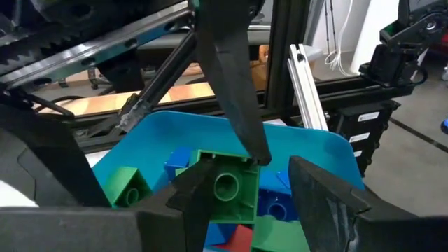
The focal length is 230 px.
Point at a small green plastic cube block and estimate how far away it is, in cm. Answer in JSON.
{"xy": [236, 179], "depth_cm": 10.5}
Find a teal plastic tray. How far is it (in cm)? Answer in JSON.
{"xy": [170, 129], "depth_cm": 22.9}
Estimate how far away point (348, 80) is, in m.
0.414
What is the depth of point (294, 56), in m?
0.283
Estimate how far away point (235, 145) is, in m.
0.222
